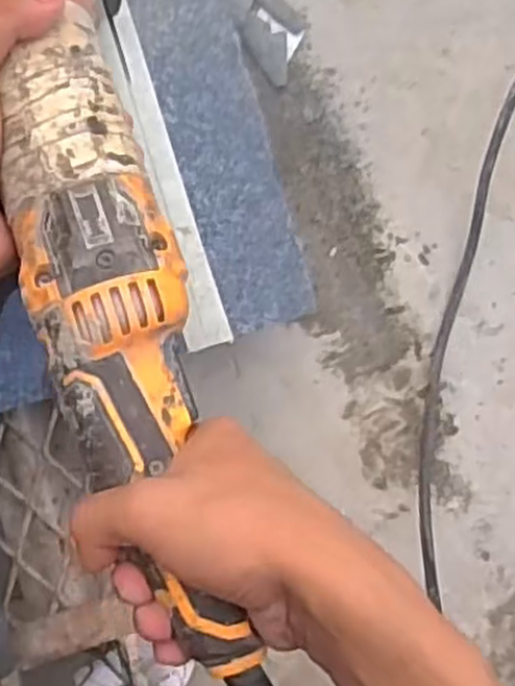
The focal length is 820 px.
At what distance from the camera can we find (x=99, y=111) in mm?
329

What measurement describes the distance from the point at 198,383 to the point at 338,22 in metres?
0.241

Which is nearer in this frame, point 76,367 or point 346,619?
point 346,619

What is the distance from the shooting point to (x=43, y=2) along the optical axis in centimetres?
31.8

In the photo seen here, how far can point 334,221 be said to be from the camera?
1.673 feet

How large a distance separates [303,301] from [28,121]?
7.06 inches

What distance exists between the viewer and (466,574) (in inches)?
20.72

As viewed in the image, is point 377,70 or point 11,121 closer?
point 11,121

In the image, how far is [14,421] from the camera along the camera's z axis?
1.420ft

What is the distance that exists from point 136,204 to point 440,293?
257 mm

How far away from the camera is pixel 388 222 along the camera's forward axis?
0.519m

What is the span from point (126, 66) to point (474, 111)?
0.235 metres

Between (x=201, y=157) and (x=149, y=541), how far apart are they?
0.715 feet

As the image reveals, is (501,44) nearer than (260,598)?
No

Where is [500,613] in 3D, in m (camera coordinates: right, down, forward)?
(0.152, 0.170, 0.533)

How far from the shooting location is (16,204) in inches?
12.62

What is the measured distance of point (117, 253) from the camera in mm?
311

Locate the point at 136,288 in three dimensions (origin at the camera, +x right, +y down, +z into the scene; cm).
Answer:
(-4.7, -2.1, 31.3)

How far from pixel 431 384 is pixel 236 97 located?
214mm

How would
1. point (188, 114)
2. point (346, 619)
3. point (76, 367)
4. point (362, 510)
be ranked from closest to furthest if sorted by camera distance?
point (346, 619) < point (76, 367) < point (188, 114) < point (362, 510)

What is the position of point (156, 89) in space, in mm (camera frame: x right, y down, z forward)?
(-52, -132, 418)

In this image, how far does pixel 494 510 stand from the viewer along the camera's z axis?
532 mm

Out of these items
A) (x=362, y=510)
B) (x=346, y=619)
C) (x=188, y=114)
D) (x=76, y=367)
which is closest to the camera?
(x=346, y=619)
